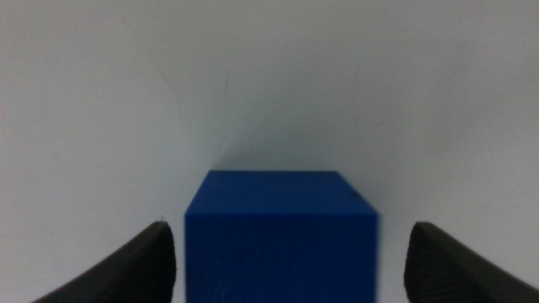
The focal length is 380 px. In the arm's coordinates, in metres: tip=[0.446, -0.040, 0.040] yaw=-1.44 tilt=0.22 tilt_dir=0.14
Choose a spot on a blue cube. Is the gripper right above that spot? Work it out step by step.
Blue cube: pixel (282, 240)
Where the gripper would land: (290, 252)
Offset right in the picture ~ -0.003 m
Offset up in the picture ~ 0.013 m
Picture right, in the arm's axes = (cos(yaw), sin(yaw)) = (cos(-1.44), sin(-1.44)) = (0.130, -0.991)
Picture up, in the arm's axes = (-sin(yaw), cos(yaw)) = (0.991, 0.130)
Move = offset right * picture right + offset up * picture up = -0.003 * (0.130, -0.991) + 0.013 * (0.991, 0.130) = (0.012, 0.005) m
Goal = tip + move = (0.446, -0.040) + (0.012, 0.005) = (0.458, -0.035) m
Length of the move = sqrt(0.012**2 + 0.005**2) = 0.013 m
Lined up (within 0.02 m)? 0.013 < 0.02, so yes
